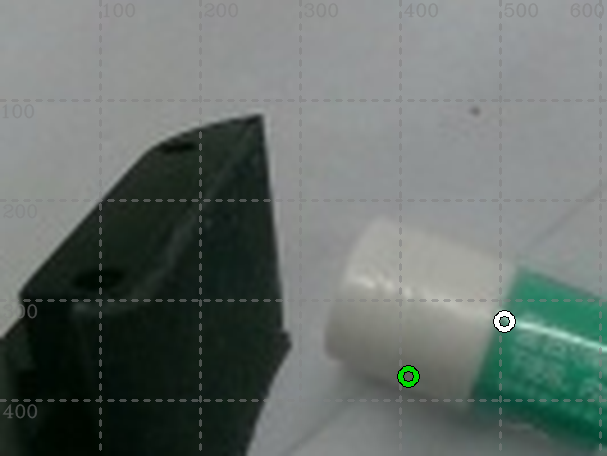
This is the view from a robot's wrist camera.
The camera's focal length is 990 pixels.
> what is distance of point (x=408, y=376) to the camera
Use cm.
Roughly 15cm.
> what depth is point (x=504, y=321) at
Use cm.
Close to 15cm.
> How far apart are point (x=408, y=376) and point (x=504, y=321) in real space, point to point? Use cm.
That's roughly 2cm.
